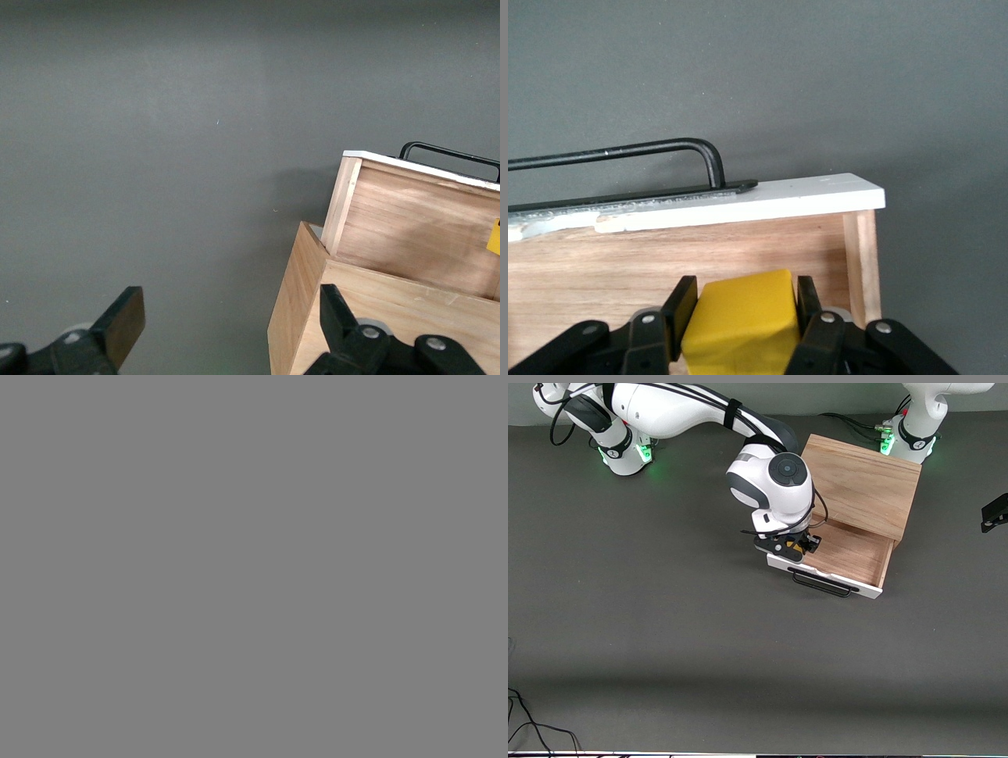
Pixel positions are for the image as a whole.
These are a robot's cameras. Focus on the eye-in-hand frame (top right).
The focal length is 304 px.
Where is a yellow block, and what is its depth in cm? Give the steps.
Location: (739, 319)
Opposite edges: (689, 322), (797, 322)
Apparent size = 797 - 689 = 108 px
True size ≈ 4.7 cm
Depth = focal length × true size / apparent size = 304 × 4.7 / 108 = 13.2 cm
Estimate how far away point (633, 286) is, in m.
0.223
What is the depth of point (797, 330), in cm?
12.4
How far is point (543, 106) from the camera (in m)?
0.327
